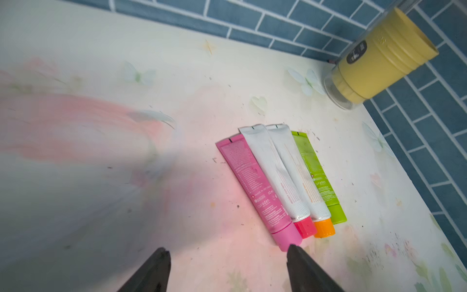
- If the ribbed yellow cup were dragged vertically to the bottom of the photo, would the bottom-left quarter contain it?
= no
- If I stand where the camera is, which way do I move my hand to go from the ribbed yellow cup to the white orange-capped tube near (297, 174), right or left?
= left
- If only the left half of the picture were kept, would the green tube near (315, 174) be cropped out?
= yes
